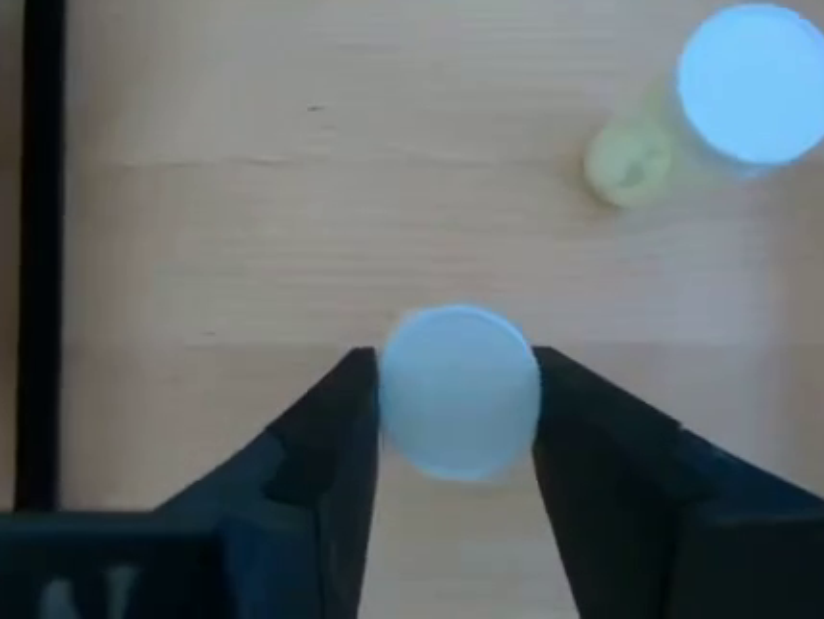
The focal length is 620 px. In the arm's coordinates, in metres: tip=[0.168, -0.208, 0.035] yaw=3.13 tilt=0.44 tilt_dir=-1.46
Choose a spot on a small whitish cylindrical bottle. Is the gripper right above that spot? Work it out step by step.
Small whitish cylindrical bottle: pixel (456, 391)
Where the gripper would land: (457, 368)
Gap right in the image ≈ 0.000 m
Gap up in the image ≈ -0.002 m
Image right, in the arm's axes = (cos(yaw), sin(yaw)) = (cos(3.13), sin(3.13)) = (-1.000, 0.012)
Image up, in the arm's axes = (-sin(yaw), cos(yaw)) = (-0.012, -1.000)
Move = gap right × image right + gap up × image up = 0.000 × (-1.000, 0.012) + (-0.002) × (-0.012, -1.000) = (0.000, 0.002) m
Target = tip + move = (0.168, -0.208) + (0.000, 0.002) = (0.168, -0.206) m
Distance to move = √(0.000² + 0.002²) = 0.002 m
Lined up (within 0.02 m)? 0.002 < 0.02, so yes
